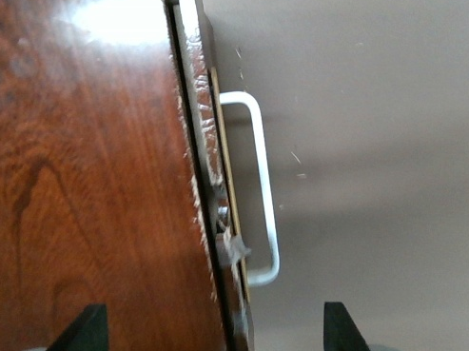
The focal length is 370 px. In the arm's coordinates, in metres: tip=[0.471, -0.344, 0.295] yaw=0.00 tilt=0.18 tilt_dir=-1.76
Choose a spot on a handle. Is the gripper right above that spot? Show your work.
Handle: pixel (265, 187)
Where the gripper would land: (229, 215)
Offset right in the image ≈ 0.034 m
Offset up in the image ≈ -0.039 m (measured parallel to the ground, though from here the point appears above the landing spot)
Image right, in the arm's axes = (cos(yaw), sin(yaw)) = (cos(0.00), sin(0.00)) = (1.000, 0.000)
Image up, in the arm's axes = (-sin(yaw), cos(yaw)) = (0.000, 1.000)
Move = offset right × image right + offset up × image up = 0.034 × (1.000, 0.000) + (-0.039) × (0.000, 1.000) = (0.034, -0.039) m
Target = tip + move = (0.471, -0.344) + (0.034, -0.039) = (0.505, -0.383) m
Length of the move = √(0.034² + (-0.039)²) = 0.052 m
Lined up (within 0.02 m)? 0.052 ≥ 0.02, so no
